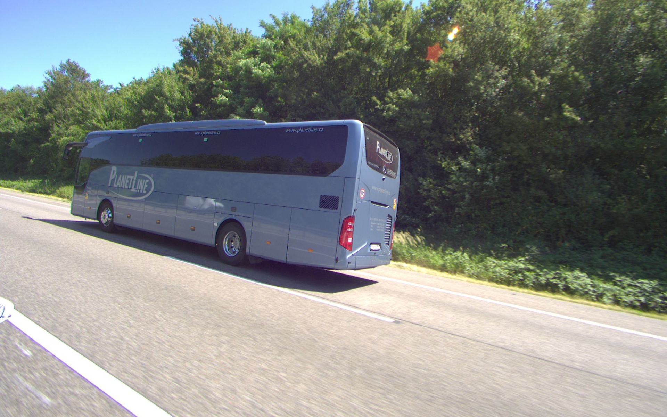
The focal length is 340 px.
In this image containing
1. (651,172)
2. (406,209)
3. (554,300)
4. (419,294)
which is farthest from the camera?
(651,172)

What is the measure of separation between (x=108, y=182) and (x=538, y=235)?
1701 cm

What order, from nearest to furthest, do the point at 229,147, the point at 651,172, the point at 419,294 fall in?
the point at 419,294, the point at 229,147, the point at 651,172

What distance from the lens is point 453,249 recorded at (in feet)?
50.7

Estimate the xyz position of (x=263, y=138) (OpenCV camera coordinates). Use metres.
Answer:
(-1.72, -1.84, 8.26)

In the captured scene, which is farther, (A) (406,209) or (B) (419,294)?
(B) (419,294)

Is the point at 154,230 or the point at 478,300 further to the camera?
the point at 154,230

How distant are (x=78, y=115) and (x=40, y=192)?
828cm

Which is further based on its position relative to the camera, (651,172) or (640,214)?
(651,172)

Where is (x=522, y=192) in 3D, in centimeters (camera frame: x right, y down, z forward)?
(835, -110, 1530)

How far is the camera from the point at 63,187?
110 ft

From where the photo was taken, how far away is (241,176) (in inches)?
329

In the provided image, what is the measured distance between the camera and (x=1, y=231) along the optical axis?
9519 mm

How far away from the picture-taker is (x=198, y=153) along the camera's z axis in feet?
30.3

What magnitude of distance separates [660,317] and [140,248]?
14.1m

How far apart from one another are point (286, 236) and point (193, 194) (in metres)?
3.38

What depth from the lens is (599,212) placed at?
1374cm

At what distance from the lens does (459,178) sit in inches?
623

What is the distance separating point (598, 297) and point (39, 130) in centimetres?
5775

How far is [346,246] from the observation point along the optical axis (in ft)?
22.1

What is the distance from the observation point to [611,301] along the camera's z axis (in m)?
10.9

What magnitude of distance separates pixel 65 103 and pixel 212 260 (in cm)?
4725

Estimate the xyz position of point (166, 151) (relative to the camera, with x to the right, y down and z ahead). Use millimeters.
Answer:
(-4968, -1872, 10095)
